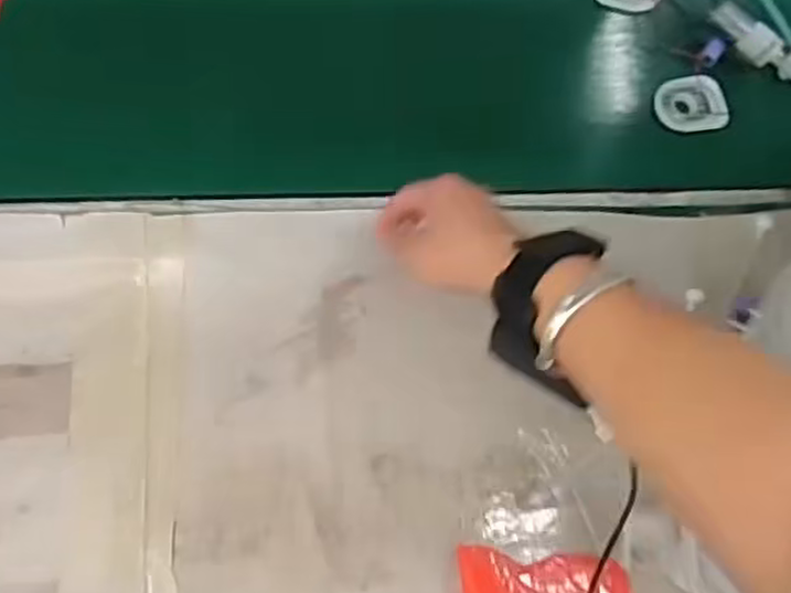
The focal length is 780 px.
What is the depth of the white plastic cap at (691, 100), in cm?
66.4
